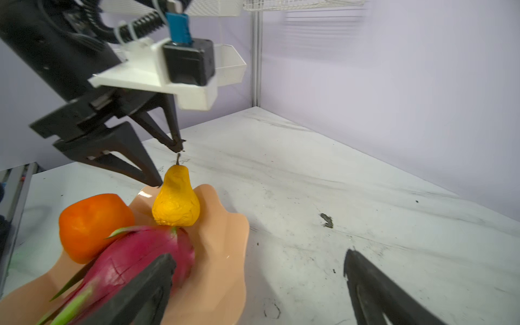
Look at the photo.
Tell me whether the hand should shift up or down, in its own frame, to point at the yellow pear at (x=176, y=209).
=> In the end effector's frame, pointing straight at the yellow pear at (x=176, y=209) requires the gripper to move down.
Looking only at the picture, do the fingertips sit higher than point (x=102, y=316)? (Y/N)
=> Y.
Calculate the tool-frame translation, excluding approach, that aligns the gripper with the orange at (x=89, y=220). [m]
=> In the gripper frame, pointing the fingers straight at the orange at (x=89, y=220) calls for a shift of 0.193 m to the left and 0.071 m down.
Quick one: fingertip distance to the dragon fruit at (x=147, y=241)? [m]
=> Estimated at 0.172 m.
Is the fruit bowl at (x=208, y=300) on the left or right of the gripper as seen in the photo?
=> Left for the fruit bowl at (x=208, y=300).
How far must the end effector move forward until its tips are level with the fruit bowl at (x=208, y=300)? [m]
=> Looks like 0.063 m.
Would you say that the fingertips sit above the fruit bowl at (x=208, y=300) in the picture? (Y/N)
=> Y.
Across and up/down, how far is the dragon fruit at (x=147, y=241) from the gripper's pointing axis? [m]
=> Move the gripper 0.122 m to the left and 0.086 m down.
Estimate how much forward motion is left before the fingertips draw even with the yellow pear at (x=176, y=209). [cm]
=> 12.0 cm ahead.
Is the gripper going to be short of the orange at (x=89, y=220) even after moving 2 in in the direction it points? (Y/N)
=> Y
